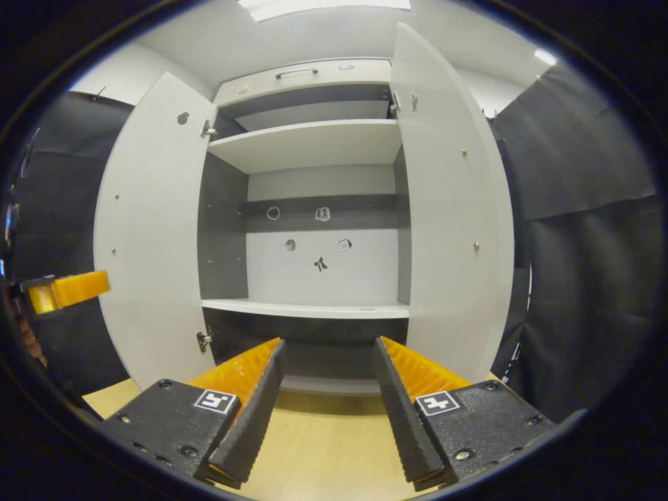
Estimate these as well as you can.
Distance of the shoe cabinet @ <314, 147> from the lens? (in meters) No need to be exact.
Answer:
Somewhere near 0.52 meters.
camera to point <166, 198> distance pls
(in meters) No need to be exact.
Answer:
It's roughly 0.35 meters from the lens.
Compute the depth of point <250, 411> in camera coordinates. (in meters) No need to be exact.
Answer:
Roughly 0.06 meters from the viewpoint.
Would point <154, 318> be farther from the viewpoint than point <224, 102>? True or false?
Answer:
false
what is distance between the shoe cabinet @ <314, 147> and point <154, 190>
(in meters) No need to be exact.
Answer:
That's roughly 0.40 meters.
